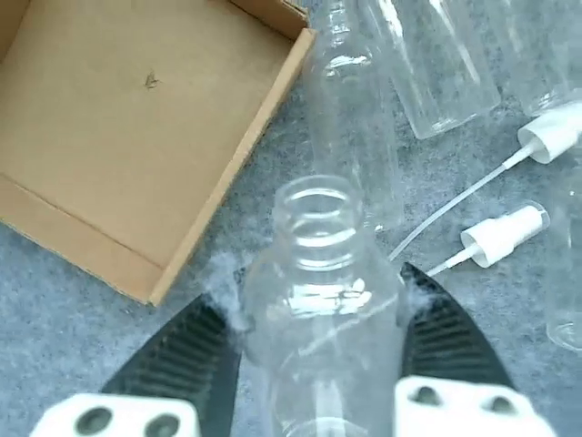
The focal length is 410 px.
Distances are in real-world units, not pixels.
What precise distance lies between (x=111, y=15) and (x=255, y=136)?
0.372 ft

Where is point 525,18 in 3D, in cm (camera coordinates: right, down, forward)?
(12.5, -10.5, 21.8)

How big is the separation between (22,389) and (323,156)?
241mm

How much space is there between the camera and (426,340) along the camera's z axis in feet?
0.314

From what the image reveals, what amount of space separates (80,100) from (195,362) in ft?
0.650

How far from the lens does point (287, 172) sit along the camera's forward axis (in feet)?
0.774

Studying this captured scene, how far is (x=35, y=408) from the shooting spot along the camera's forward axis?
26.4 cm

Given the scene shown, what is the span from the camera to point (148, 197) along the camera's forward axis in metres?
0.239

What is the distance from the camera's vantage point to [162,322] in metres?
0.252

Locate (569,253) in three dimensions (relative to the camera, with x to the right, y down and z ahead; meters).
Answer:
(0.158, 0.021, 0.233)

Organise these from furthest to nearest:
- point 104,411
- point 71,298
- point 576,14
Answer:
point 71,298
point 576,14
point 104,411

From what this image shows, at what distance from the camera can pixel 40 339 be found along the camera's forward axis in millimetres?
258

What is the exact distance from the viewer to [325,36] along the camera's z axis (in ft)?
0.736

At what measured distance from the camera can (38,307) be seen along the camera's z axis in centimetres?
25.5

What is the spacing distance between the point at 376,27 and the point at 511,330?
188 millimetres

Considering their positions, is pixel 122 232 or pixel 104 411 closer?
pixel 104 411

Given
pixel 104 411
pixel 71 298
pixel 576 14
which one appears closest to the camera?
pixel 104 411

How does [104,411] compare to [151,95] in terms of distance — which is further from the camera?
[151,95]

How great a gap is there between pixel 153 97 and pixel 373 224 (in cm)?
14.4

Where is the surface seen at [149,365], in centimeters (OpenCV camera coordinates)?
(-3.0, 3.2, 8.9)

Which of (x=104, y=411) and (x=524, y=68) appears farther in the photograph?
(x=524, y=68)

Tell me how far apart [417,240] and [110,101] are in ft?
0.633

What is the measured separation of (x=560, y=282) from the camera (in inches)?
9.25
